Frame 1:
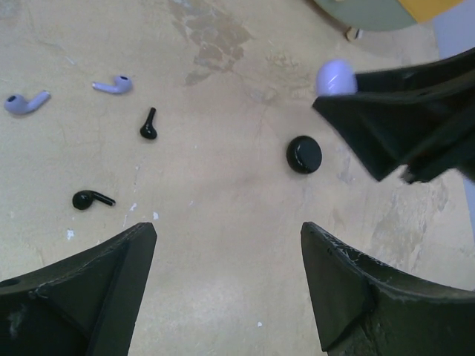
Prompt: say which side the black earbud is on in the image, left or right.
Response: left

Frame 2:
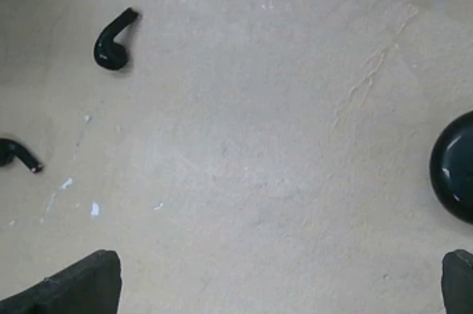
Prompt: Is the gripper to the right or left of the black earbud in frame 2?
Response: right

